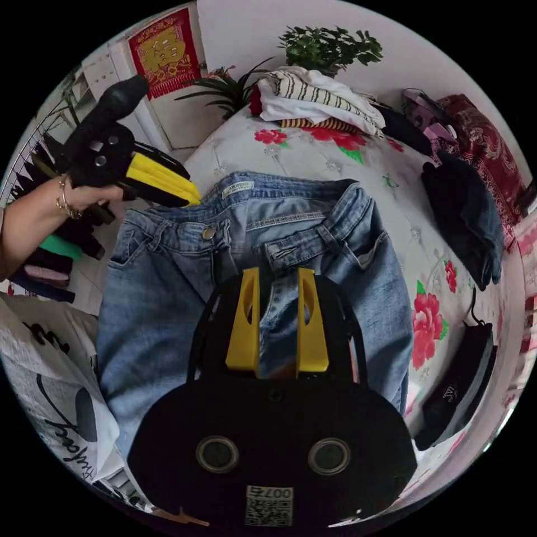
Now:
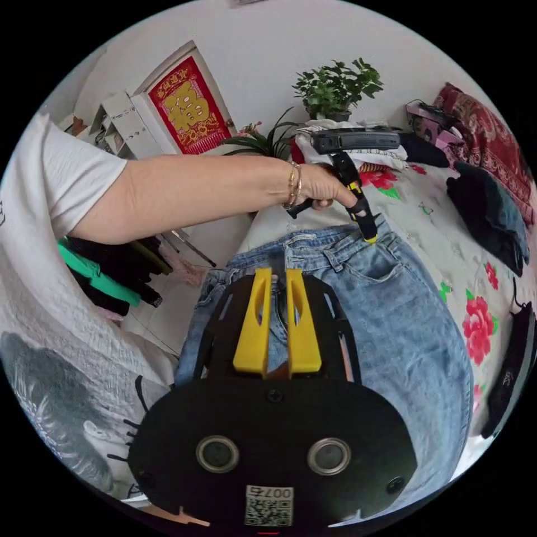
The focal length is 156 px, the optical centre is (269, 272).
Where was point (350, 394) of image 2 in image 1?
on the gripper
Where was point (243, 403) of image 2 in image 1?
on the gripper
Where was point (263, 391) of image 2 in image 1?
on the gripper
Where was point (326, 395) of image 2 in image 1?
on the gripper
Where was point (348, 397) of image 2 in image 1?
on the gripper
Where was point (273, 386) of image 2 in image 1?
on the gripper
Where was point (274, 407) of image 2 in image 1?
on the gripper
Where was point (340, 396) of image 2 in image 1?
on the gripper
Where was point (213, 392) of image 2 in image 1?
on the gripper
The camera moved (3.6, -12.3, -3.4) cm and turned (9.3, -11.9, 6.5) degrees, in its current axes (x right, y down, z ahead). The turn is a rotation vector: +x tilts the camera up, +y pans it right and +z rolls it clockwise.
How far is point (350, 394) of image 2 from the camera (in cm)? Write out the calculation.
In image 1: it moves with the camera, so can't triangulate
Depth ≈ 4.1 cm
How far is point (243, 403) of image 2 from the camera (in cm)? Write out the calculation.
In image 1: it moves with the camera, so can't triangulate
Depth ≈ 4.2 cm
